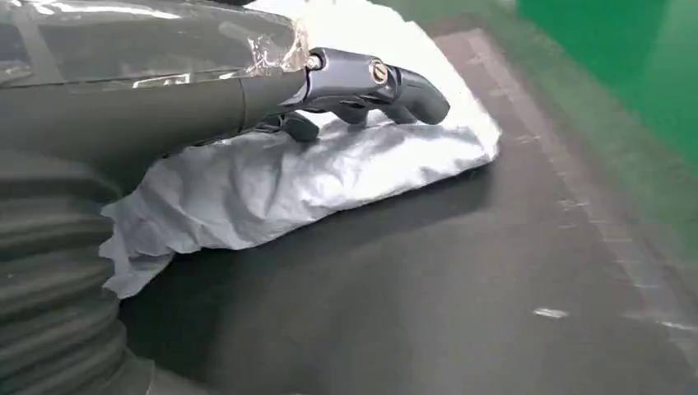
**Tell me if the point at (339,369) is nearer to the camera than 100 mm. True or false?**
False

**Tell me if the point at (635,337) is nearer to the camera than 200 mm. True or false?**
True

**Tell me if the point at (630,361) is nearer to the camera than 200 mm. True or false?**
True

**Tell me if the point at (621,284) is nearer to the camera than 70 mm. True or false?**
False

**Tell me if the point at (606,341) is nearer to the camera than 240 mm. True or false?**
True

